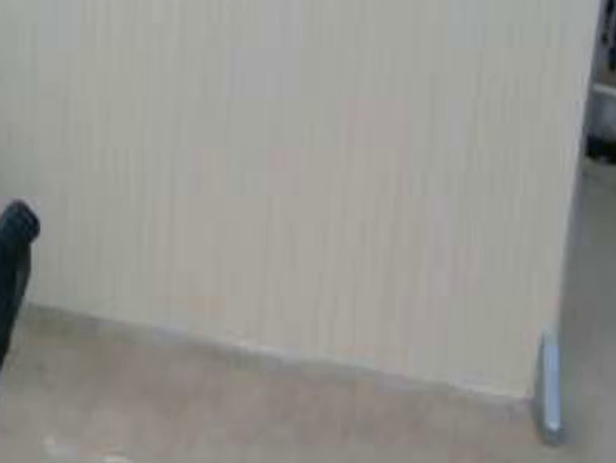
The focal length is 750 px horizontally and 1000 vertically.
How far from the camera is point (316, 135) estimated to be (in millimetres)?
1429

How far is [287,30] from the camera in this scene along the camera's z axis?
140.0 cm

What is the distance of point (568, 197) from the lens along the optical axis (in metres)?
1.409

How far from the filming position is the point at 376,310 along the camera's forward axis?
1477mm

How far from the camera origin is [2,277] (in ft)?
0.339

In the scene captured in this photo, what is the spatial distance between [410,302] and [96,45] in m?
0.696

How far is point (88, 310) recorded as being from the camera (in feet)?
5.010

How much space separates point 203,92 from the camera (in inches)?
56.32

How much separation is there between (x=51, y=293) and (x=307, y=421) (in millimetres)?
579

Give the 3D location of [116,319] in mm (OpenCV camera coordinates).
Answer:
(-382, 135, 1527)

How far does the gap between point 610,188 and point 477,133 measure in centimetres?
254.2

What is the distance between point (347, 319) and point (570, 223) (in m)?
0.439

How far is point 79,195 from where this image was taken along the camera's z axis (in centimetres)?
148.5

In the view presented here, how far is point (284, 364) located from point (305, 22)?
19.28 inches

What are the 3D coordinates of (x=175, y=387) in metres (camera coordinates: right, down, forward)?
(-0.234, 0.210, 1.349)

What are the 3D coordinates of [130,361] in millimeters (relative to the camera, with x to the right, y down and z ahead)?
(-327, 183, 1408)

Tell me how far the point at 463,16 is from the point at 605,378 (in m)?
0.695

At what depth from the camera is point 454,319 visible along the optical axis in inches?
57.78

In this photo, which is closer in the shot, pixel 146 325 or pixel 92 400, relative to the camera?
pixel 92 400
